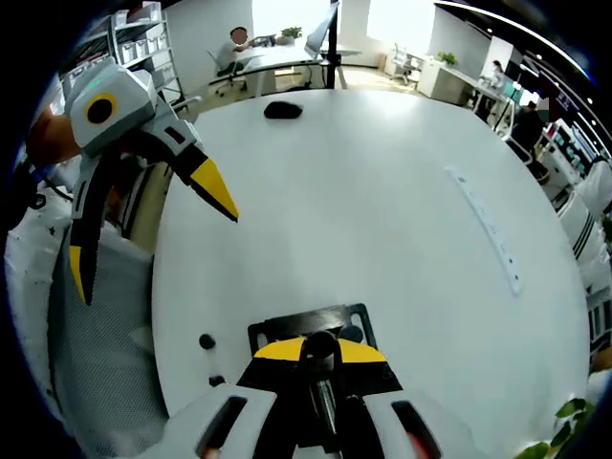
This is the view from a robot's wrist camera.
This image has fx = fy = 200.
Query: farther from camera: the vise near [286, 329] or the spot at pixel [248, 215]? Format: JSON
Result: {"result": "spot at pixel [248, 215]"}
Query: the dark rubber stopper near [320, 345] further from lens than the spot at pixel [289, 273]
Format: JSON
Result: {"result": false}
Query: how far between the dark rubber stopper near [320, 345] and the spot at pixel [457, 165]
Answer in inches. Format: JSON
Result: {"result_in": 19.1}
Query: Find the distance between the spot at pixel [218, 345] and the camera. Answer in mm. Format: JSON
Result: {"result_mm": 200}
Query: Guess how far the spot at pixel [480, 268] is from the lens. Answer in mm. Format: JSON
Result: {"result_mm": 249}
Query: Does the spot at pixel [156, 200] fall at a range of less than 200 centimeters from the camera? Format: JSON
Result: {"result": true}
